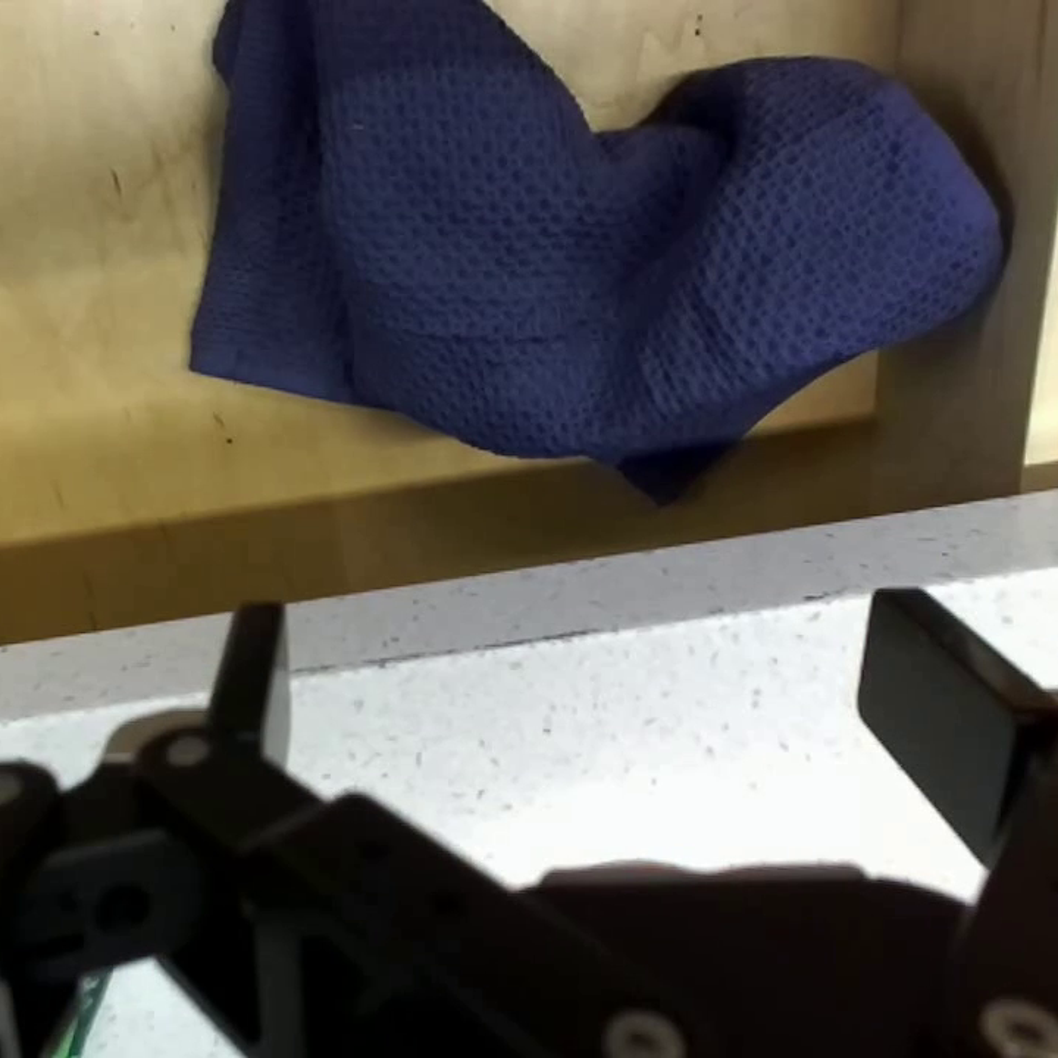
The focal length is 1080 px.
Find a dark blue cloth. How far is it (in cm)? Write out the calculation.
Pixel: (565, 288)
Edges: (221, 192), (960, 314)
Apparent size = sqrt((960 - 221)**2 + (314 - 192)**2) = 749 px
Real size ~ 22.1 cm
Distance from the camera = focal length * real size / apparent size = 1080 * 22.1 / 749 = 31.9 cm
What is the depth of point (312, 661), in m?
0.26
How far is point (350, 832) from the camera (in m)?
0.10
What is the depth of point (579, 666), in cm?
26.0
